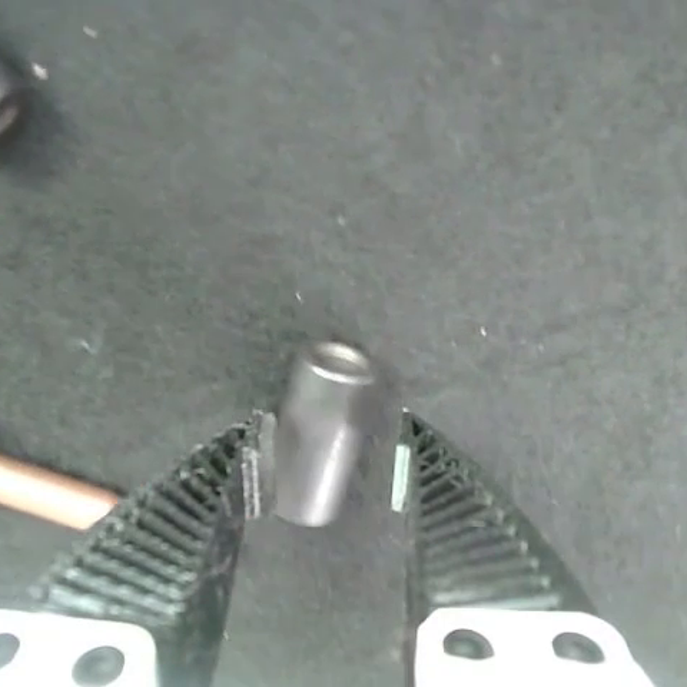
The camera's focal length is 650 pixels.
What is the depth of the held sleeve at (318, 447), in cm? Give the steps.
True size ≈ 3.8 cm
Edges: (295, 522), (350, 346)
Size in pixels = √((350 − 295)² + (522 − 346)²) = 184 px
Distance = focal length × true size / size in pixels = 650 × 3.8 / 184 = 13.4 cm
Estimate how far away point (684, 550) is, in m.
0.148
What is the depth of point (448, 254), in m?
0.129
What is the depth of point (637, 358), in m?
0.133
